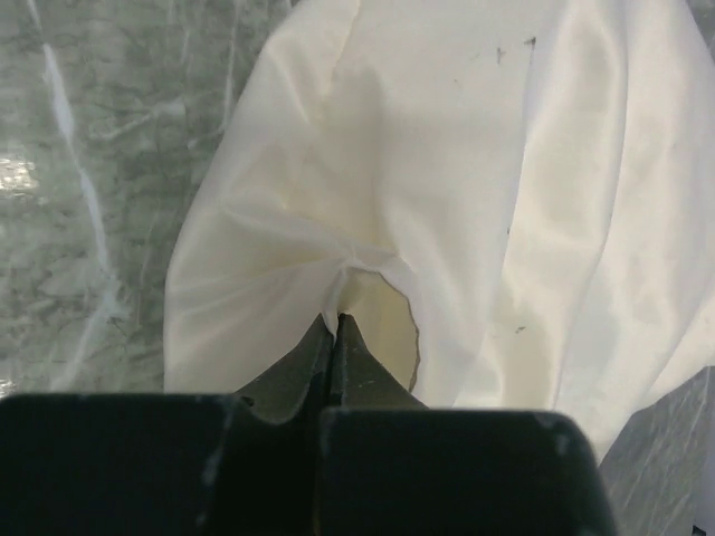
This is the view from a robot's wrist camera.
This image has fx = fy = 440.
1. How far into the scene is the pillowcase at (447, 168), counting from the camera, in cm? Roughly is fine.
approximately 19 centimetres
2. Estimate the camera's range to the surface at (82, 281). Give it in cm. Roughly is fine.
approximately 17 centimetres
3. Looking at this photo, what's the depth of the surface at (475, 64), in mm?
approximately 196 millimetres
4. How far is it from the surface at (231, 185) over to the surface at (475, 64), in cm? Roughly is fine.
approximately 12 centimetres
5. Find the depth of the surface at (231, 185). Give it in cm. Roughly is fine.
approximately 18 centimetres
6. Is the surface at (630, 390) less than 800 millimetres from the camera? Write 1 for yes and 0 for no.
1
